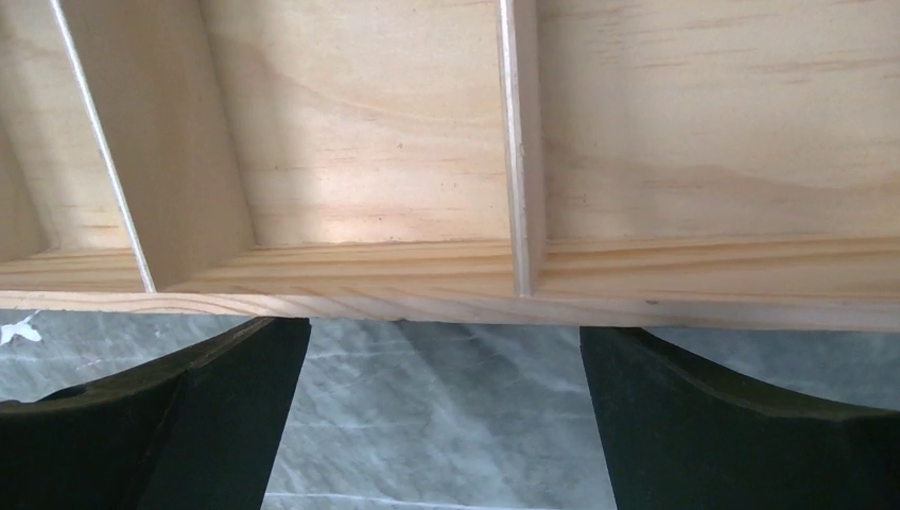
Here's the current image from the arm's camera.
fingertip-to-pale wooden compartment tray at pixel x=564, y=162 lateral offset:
0.036 metres right
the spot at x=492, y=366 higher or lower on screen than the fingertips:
lower
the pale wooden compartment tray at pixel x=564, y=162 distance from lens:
0.134 metres
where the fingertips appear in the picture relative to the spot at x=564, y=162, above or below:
below
